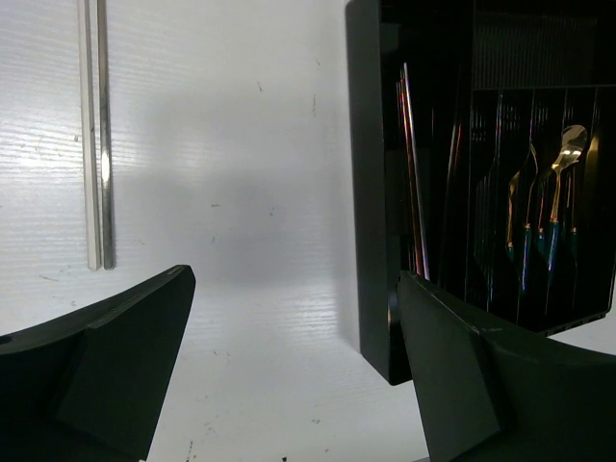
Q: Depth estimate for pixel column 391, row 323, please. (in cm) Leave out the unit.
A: 31.0
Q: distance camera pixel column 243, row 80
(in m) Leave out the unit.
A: 0.282
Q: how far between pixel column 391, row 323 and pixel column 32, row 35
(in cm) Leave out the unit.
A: 31.9
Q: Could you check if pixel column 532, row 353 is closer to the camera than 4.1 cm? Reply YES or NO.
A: NO
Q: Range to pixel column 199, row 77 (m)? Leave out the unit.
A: 0.271
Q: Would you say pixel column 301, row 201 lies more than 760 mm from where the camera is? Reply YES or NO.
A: NO
